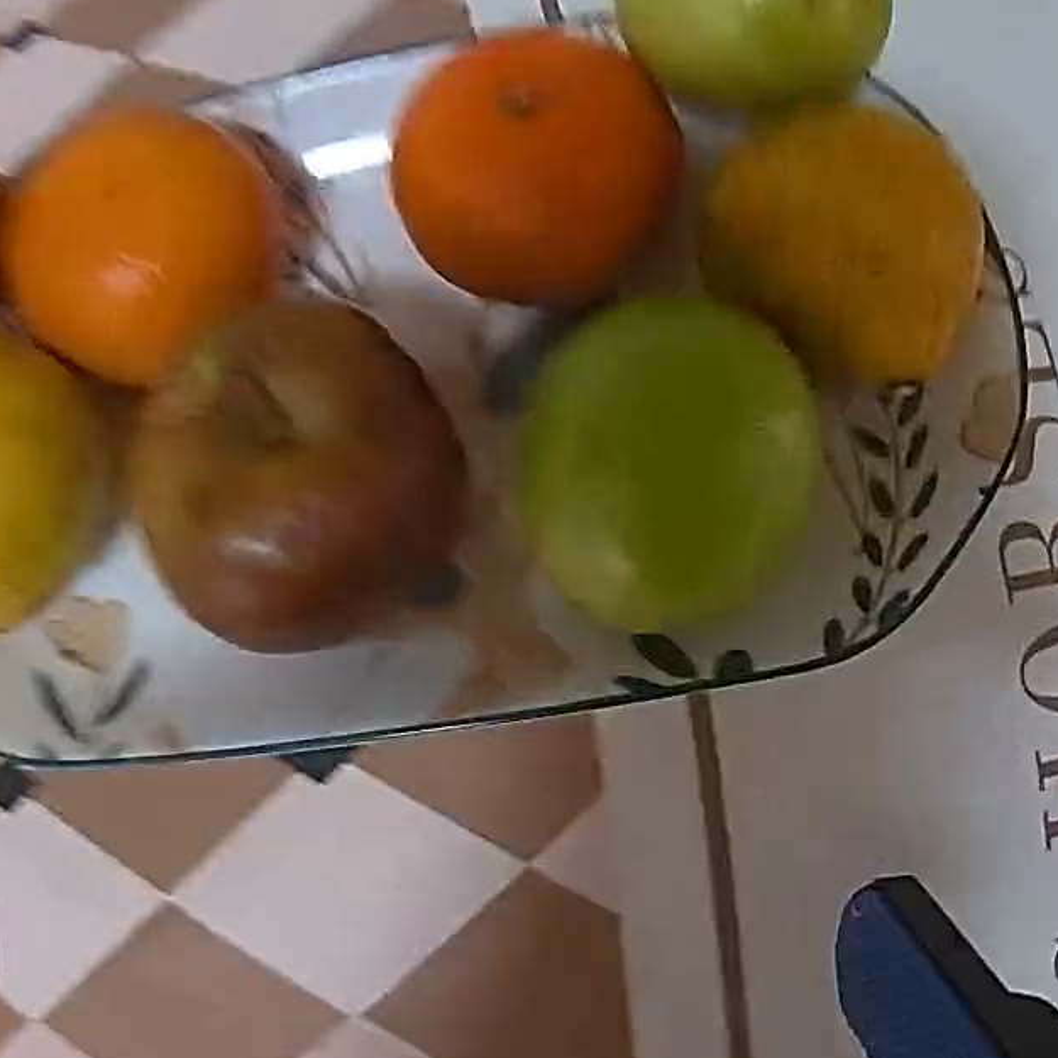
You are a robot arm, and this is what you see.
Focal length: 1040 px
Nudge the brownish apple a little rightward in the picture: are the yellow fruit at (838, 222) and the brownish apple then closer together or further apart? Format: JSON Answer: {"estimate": "closer together"}
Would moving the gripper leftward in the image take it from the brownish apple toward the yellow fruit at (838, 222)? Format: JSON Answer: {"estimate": "no"}
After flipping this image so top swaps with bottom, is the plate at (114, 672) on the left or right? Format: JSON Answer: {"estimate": "left"}
